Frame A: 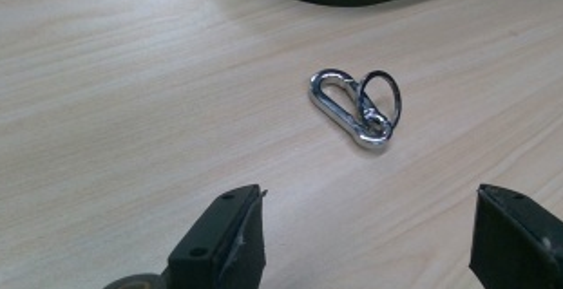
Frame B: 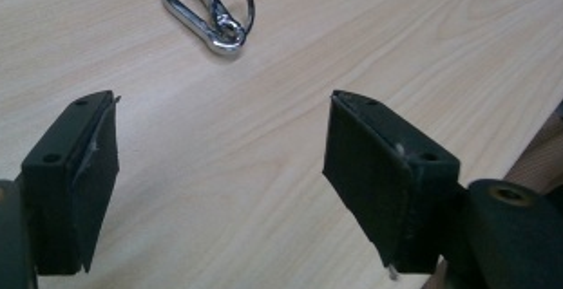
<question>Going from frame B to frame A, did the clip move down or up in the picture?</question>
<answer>down</answer>
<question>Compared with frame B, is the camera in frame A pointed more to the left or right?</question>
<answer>left</answer>
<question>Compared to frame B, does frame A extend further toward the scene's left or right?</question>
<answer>left</answer>
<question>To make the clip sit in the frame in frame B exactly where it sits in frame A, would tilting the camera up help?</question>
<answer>yes</answer>
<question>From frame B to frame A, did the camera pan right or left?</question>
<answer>left</answer>
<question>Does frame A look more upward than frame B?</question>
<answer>yes</answer>
